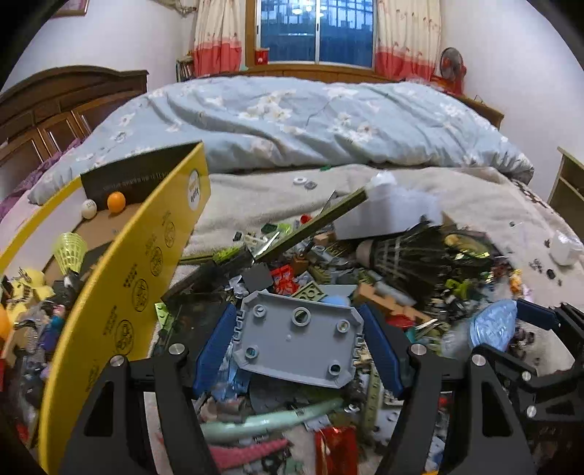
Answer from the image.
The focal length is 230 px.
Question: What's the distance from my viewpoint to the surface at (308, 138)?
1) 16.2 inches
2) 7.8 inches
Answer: 1

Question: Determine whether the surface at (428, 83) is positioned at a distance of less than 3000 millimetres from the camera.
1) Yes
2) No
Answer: 1

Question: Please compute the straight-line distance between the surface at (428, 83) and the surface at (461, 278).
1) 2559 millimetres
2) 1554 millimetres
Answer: 1

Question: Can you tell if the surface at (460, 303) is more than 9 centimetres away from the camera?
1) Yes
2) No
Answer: 1

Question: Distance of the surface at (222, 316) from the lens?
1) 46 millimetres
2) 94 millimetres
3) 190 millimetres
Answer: 2

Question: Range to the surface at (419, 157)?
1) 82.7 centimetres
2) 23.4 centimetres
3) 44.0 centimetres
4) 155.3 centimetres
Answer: 3

